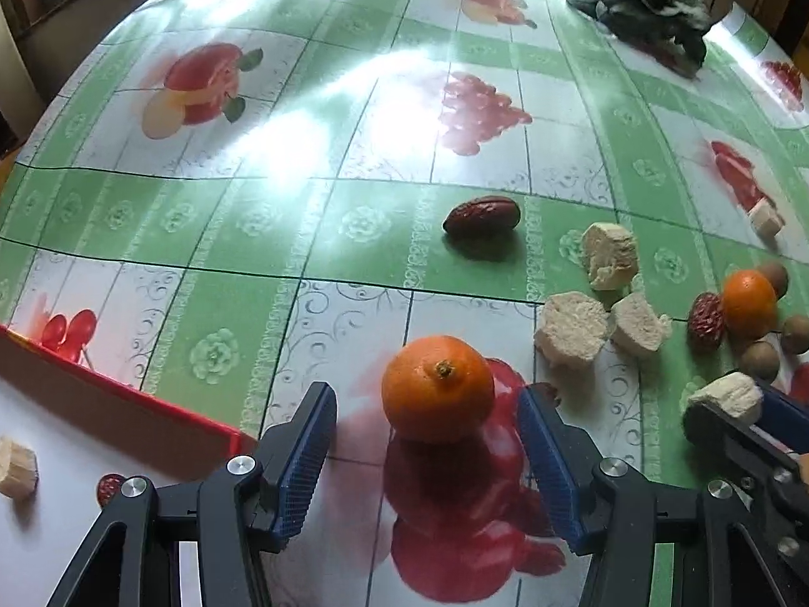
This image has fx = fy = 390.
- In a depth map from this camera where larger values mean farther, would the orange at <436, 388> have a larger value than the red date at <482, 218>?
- no
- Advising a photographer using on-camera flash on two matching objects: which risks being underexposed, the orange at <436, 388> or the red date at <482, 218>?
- the red date
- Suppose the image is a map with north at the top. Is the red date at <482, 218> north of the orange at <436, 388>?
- yes
